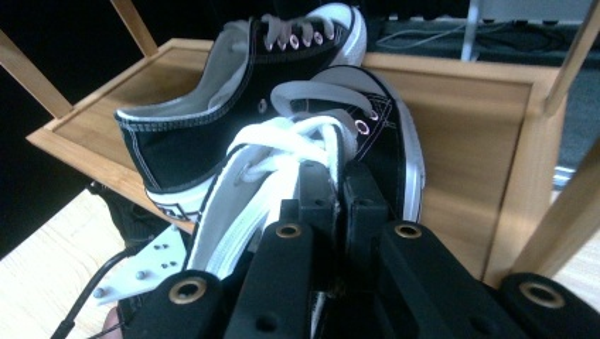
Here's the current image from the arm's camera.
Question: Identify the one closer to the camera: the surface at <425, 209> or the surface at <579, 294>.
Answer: I'd say the surface at <425, 209>.

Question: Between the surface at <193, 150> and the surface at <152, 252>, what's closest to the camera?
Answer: The surface at <193, 150> sits closer.

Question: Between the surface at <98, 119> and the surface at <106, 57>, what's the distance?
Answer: roughly 24 in

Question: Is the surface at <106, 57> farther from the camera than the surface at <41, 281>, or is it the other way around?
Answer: That would be the surface at <106, 57>.

